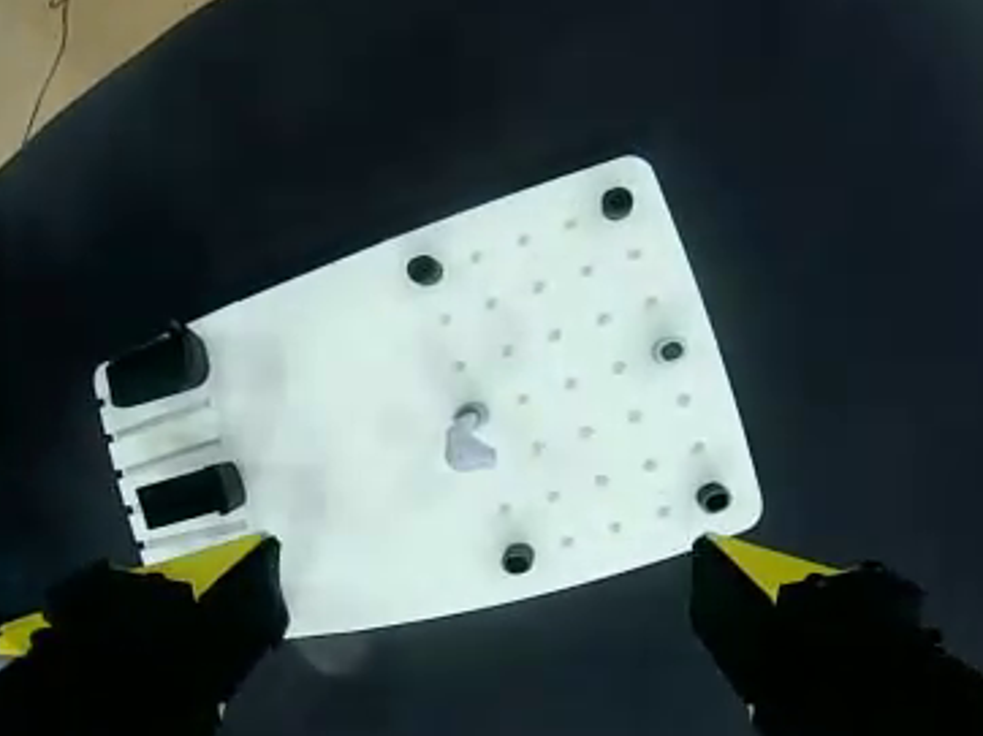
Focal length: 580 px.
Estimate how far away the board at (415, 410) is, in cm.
24.3
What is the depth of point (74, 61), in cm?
120.2
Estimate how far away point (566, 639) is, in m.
0.223
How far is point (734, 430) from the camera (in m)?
0.212
